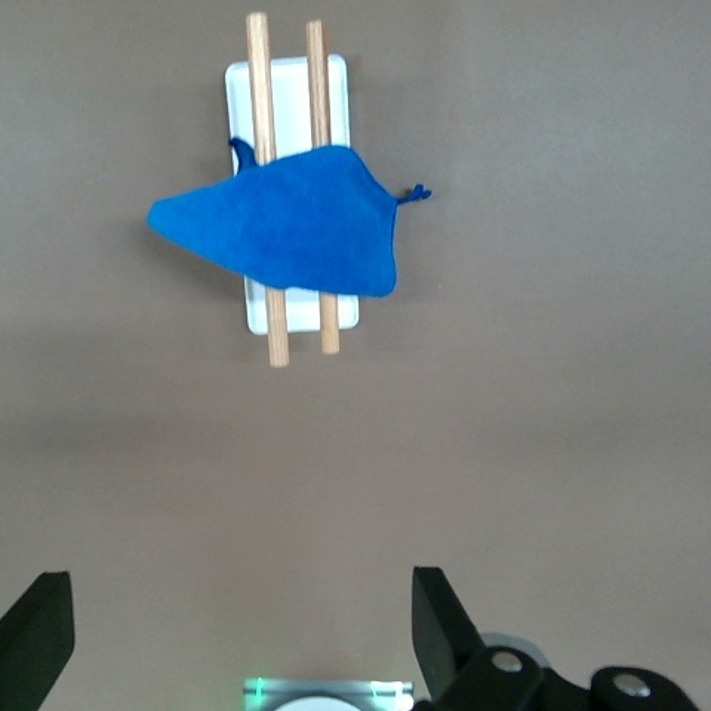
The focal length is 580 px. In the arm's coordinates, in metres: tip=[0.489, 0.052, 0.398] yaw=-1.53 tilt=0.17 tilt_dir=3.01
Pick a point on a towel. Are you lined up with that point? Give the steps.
Towel: pixel (285, 222)
Spot straight below the gripper: (277, 354)
Offset right in the picture ≈ 0.008 m
Offset up in the picture ≈ 0.096 m
Picture right, in the arm's axes = (cos(yaw), sin(yaw)) = (cos(-1.53), sin(-1.53)) = (0.041, -0.999)
Picture up, in the arm's axes = (-sin(yaw), cos(yaw)) = (0.999, 0.041)
Move = offset right * picture right + offset up * picture up = 0.008 * (0.041, -0.999) + 0.096 * (0.999, 0.041) = (0.096, -0.004) m
Goal = tip + move = (0.489, 0.052) + (0.096, -0.004) = (0.585, 0.048) m
Distance to move = sqrt(0.096^2 + (-0.004)^2) = 0.096 m
Lined up (within 0.02 m)? 0.096 >= 0.02, so no
